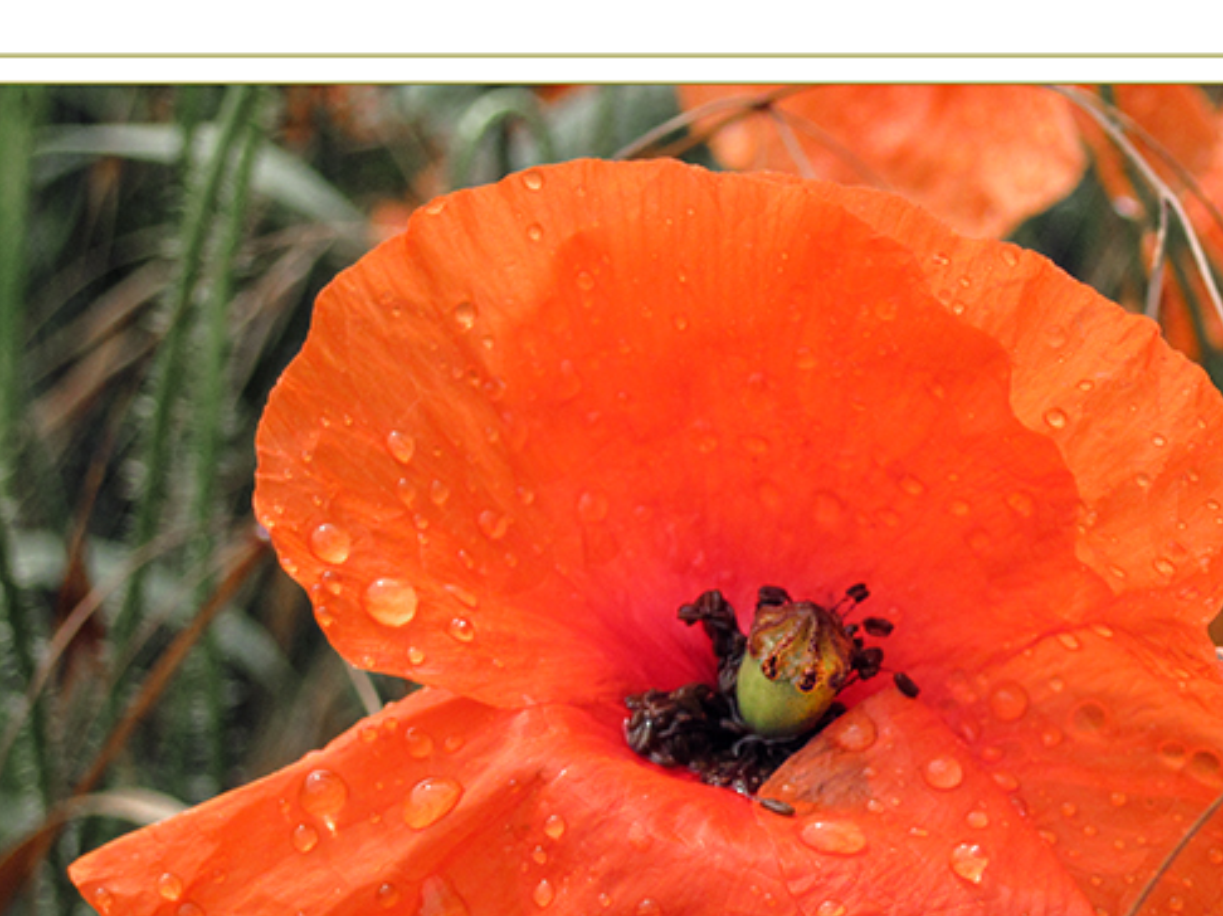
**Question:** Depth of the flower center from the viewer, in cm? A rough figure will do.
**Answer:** 13 cm

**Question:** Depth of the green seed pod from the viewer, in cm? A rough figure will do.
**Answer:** 12 cm

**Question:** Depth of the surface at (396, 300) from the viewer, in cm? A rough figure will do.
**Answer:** 12 cm

